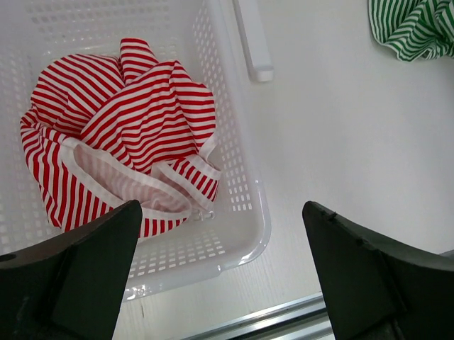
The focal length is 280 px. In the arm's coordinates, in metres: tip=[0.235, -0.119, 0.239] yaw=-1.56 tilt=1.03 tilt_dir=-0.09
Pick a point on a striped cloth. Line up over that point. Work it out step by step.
Striped cloth: at (117, 130)
Spot straight below the gripper: (198, 212)
Gap right in the picture: about -0.094 m
Gap up in the picture: about 0.086 m
Picture right, in the arm's axes = (cos(yaw), sin(yaw)) = (cos(-1.56), sin(-1.56)) = (0.011, -1.000)
Picture up, in the arm's axes = (-sin(yaw), cos(yaw)) = (1.000, 0.011)
Move = gap right * picture right + gap up * picture up = -0.094 * (0.011, -1.000) + 0.086 * (1.000, 0.011) = (0.085, 0.095) m
Goal = tip + move = (0.235, -0.119) + (0.085, 0.095) = (0.320, -0.024) m
Distance to move = sqrt(0.085^2 + 0.095^2) = 0.127 m
Already lined up (within 0.02 m)? 0.127 >= 0.02, so no
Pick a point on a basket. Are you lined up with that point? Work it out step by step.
Basket: at (41, 31)
Spot straight below the gripper: (198, 212)
Gap right in the picture: about -0.200 m
Gap up in the picture: about 0.218 m
Picture right, in the arm's axes = (cos(yaw), sin(yaw)) = (cos(-1.56), sin(-1.56)) = (0.011, -1.000)
Picture up, in the arm's axes = (-sin(yaw), cos(yaw)) = (1.000, 0.011)
Move = gap right * picture right + gap up * picture up = -0.200 * (0.011, -1.000) + 0.218 * (1.000, 0.011) = (0.216, 0.202) m
Goal = tip + move = (0.235, -0.119) + (0.216, 0.202) = (0.451, 0.083) m
Distance to move = sqrt(0.216^2 + 0.202^2) = 0.296 m
Lined up (within 0.02 m)? 0.296 >= 0.02, so no
